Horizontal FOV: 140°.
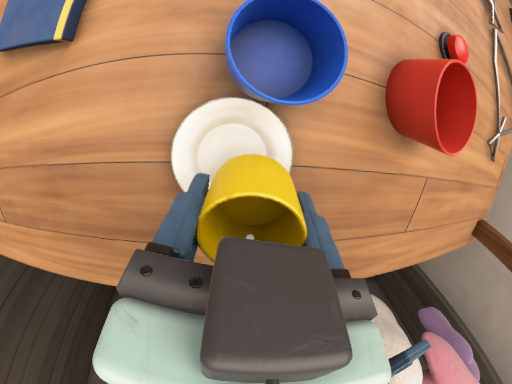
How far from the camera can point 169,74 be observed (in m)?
0.151

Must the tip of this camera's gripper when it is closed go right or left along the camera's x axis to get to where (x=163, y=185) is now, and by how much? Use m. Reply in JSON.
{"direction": "left", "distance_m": 0.089}

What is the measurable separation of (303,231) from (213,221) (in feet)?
0.211

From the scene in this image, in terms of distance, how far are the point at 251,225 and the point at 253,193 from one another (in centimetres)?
7.5

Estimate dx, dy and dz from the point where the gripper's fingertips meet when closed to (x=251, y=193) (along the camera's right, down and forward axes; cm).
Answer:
(0.2, -0.4, -6.1)

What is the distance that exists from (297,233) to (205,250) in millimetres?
56

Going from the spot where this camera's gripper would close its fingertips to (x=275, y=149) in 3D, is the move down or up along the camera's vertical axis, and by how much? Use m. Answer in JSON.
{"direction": "up", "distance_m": 0.043}

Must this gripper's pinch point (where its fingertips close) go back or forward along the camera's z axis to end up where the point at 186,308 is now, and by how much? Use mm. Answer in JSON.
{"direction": "back", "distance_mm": 104}

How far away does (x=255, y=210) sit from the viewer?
161 mm

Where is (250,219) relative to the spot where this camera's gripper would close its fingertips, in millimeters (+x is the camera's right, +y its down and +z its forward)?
(-1, 17, 7)

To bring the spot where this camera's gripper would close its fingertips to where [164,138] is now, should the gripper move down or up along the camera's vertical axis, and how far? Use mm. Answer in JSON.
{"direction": "up", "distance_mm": 54}

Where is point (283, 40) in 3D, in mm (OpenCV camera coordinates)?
(24, -131, 148)

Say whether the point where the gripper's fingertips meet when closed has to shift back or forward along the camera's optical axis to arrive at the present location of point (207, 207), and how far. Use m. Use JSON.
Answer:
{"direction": "back", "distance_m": 0.057}

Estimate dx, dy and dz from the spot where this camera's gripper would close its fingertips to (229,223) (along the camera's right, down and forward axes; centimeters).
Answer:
(-1.7, 2.0, 0.2)

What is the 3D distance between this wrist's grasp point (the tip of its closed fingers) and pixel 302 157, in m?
0.078

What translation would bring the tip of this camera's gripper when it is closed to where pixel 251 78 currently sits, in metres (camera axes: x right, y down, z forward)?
(0.000, -0.101, 0.002)

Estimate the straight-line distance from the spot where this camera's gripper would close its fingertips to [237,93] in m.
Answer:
0.091

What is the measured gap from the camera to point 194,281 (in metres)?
0.063

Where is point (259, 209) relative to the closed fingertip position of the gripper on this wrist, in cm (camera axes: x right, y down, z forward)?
(0.6, 0.9, 0.2)

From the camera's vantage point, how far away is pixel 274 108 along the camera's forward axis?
0.584ft
